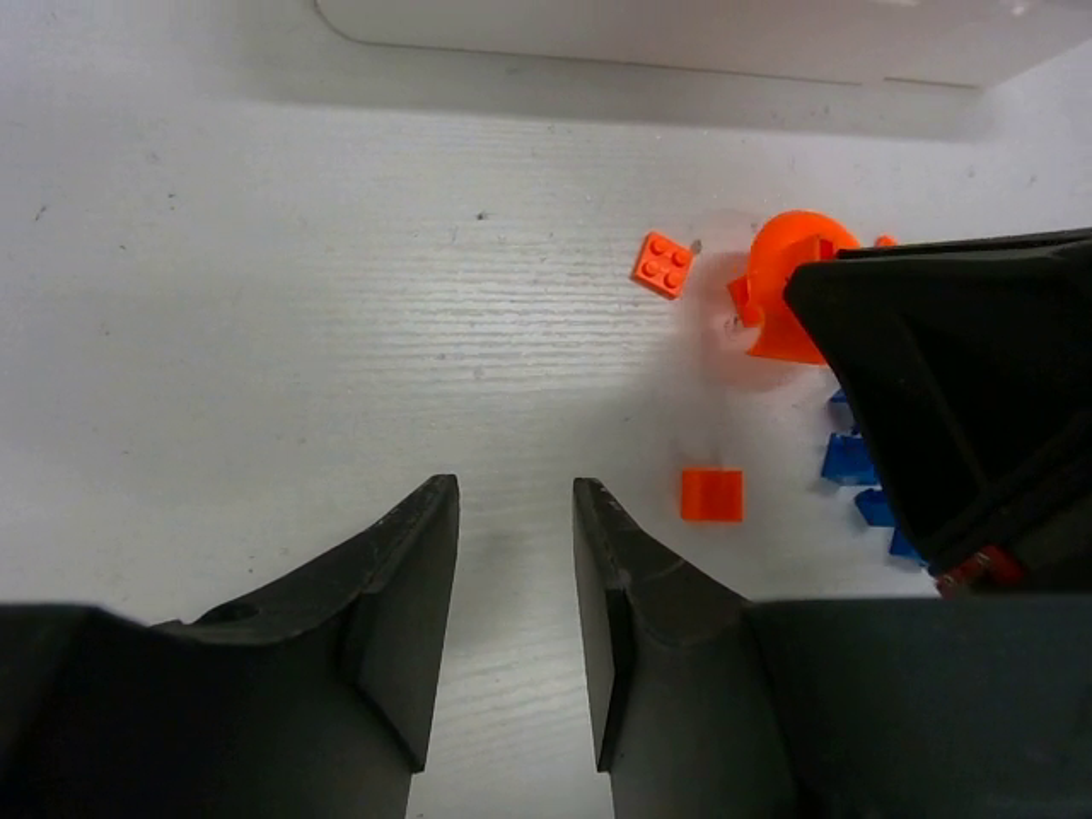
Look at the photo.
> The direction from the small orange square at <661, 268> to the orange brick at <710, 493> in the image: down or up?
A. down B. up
A
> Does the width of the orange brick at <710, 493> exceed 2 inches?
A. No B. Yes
A
